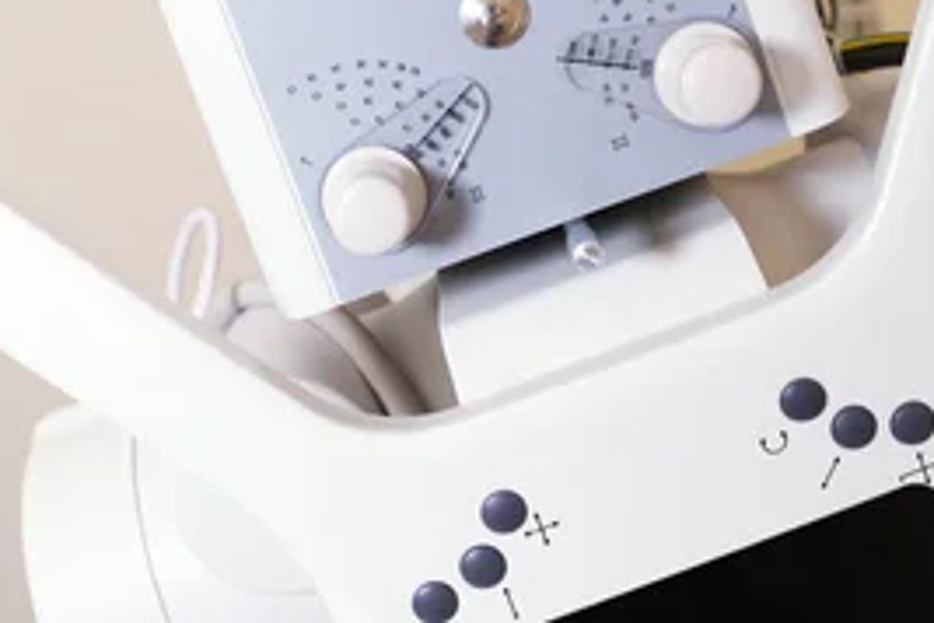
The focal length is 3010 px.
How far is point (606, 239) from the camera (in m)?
1.197
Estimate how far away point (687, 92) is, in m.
1.105
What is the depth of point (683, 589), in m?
1.121
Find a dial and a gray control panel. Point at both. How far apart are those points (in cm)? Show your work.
Dial: at (404, 169), depth ≈ 111.2 cm
Gray control panel: at (498, 47), depth ≈ 112.5 cm
Offset in the image plane ≈ 5.7 cm
Depth offset = 112.5 - 111.2 = 1.3 cm
Straight-line distance = √(offset in the image plane² + depth offset²) = √(5.7² + 1.3²) = 5.8 cm
